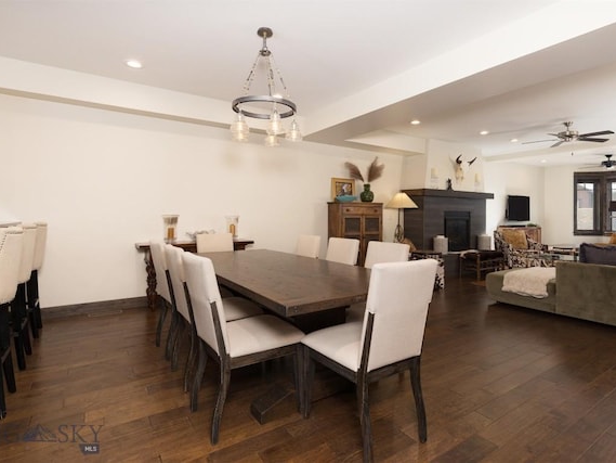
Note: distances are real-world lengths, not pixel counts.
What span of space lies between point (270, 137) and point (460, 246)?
17.6 feet

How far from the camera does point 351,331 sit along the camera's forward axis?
6.61ft

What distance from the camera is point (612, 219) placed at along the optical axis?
890cm

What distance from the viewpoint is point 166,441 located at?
1.82 meters

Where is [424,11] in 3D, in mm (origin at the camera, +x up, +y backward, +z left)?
(1587, -2497, -847)

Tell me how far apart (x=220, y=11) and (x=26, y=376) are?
9.75ft

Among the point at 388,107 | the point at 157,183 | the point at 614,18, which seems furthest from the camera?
the point at 157,183

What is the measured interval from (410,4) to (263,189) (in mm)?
3304

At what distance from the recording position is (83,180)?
408 centimetres

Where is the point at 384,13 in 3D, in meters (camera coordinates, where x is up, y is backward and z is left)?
(1.59, -2.54, -0.56)

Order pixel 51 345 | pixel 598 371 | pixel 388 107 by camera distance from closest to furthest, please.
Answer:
pixel 598 371, pixel 51 345, pixel 388 107

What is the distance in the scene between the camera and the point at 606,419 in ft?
6.43

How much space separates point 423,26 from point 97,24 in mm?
2540

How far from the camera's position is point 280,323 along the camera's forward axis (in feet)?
7.32

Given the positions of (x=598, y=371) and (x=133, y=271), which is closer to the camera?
(x=598, y=371)

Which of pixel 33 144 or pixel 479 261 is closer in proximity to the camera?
pixel 33 144

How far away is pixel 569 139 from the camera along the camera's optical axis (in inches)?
208

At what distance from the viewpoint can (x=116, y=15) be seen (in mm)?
2656

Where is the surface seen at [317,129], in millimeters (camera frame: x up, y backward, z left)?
(1427, -4892, -142)

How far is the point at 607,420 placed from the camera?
6.40 feet

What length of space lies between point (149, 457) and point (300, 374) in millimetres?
827

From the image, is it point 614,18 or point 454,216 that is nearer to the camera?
point 614,18

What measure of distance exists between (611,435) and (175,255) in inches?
106
